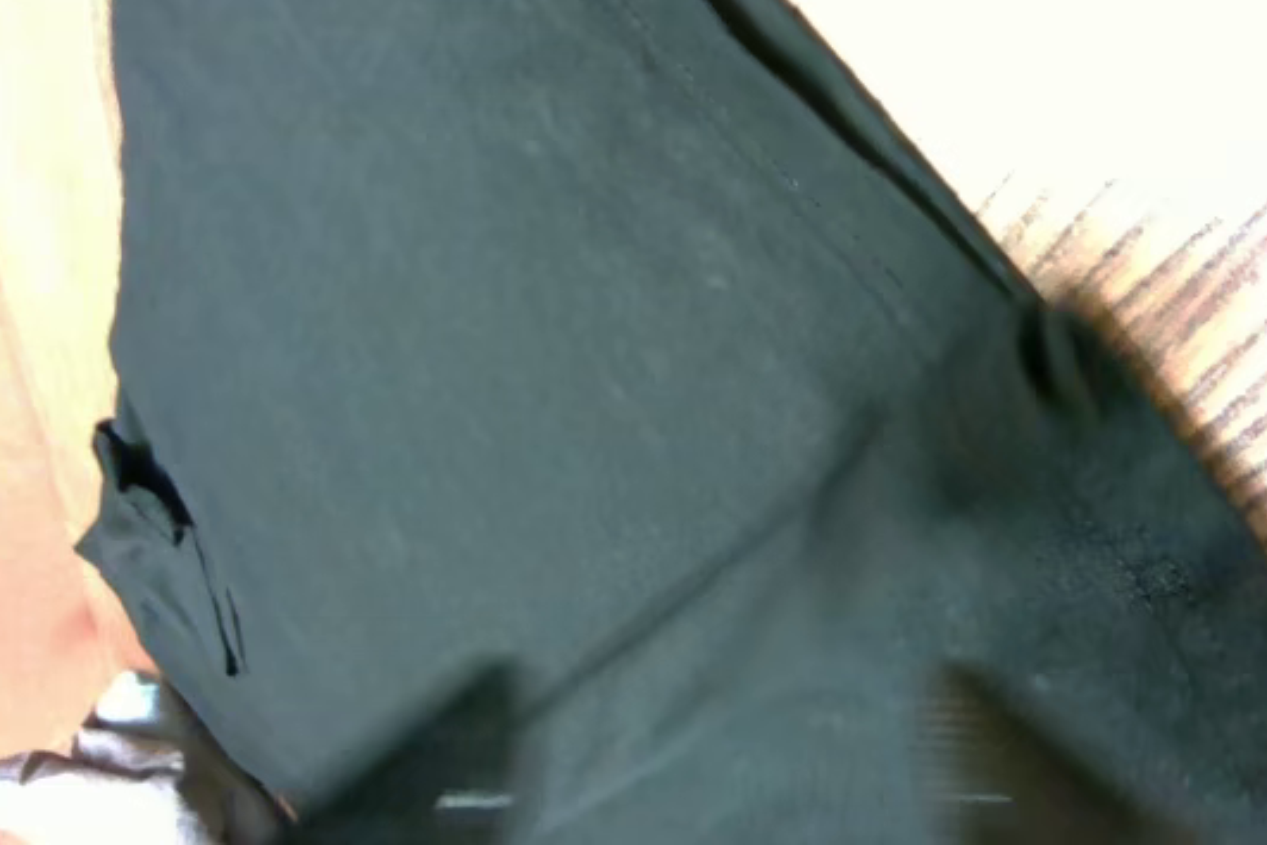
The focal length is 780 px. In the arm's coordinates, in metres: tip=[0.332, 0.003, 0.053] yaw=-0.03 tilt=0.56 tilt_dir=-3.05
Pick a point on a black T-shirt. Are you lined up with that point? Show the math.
Black T-shirt: pixel (565, 346)
Going straight down, the gripper lands at: (908, 464)
Error right in the picture ≈ -0.086 m
Error up in the picture ≈ 0.002 m
Picture right, in the arm's axes = (cos(yaw), sin(yaw)) = (cos(-0.03), sin(-0.03)) = (1.000, -0.030)
Picture up, in the arm's axes = (-sin(yaw), cos(yaw)) = (0.030, 1.000)
Move = error right × picture right + error up × picture up = -0.086 × (1.000, -0.030) + 0.002 × (0.030, 1.000) = (-0.086, 0.005) m
Goal = tip + move = (0.332, 0.003) + (-0.086, 0.005) = (0.246, 0.008) m
Length of the move = √((-0.086)² + 0.005²) = 0.086 m
Lined up (within 0.02 m)? 0.086 ≥ 0.02, so no
